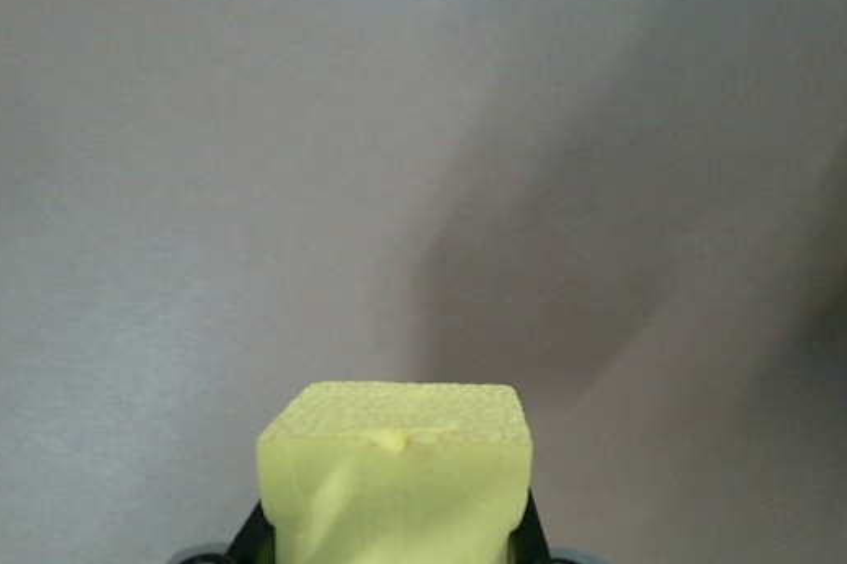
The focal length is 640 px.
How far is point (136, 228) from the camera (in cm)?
23.5
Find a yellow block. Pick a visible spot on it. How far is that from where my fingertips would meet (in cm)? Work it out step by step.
Where the fingertips would meet: at (398, 535), depth ≈ 16.4 cm
Yellow block: at (394, 484), depth ≈ 13.4 cm
Forward = object depth − fingertip depth = 13.4 − 16.4 = -3.0 cm
Right of the fingertips ≈ 0.1 cm
Down from the fingertips ≈ -2.2 cm
Straight-line distance = √(forward² + right² + down²) = √((-3.0)² + 0.1² + (-2.2)²) = 3.7 cm
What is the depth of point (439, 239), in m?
0.243
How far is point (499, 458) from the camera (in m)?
0.134
